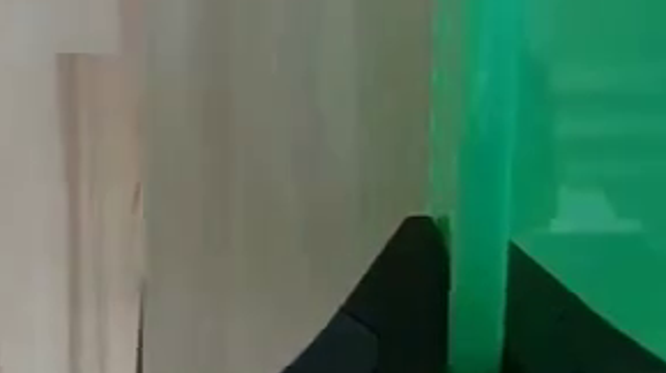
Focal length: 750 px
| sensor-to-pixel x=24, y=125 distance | 26.2 cm |
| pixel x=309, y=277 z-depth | 30.0 cm |
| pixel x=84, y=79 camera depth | 26.5 cm |
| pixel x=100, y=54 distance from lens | 26.5 cm |
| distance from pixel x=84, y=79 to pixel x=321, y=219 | 10.4 cm |
